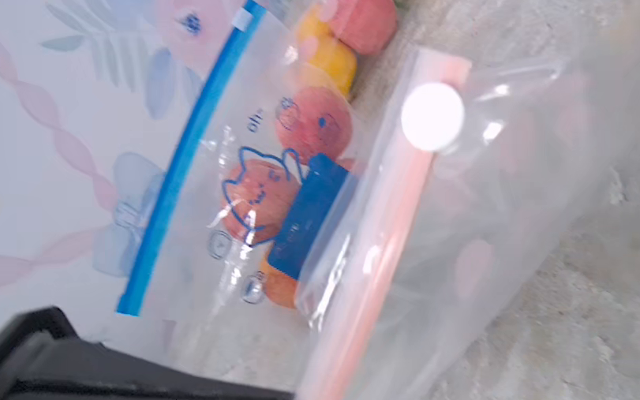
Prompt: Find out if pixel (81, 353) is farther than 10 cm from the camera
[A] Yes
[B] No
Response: [A] Yes

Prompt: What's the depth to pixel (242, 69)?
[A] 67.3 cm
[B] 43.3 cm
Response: [B] 43.3 cm

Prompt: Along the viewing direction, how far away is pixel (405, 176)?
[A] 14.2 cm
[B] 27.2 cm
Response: [A] 14.2 cm

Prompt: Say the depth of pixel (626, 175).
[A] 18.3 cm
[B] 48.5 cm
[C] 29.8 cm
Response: [C] 29.8 cm

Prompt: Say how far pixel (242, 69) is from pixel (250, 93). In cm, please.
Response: 1.7 cm

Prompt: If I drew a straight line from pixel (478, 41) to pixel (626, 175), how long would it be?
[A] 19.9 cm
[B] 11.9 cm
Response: [A] 19.9 cm

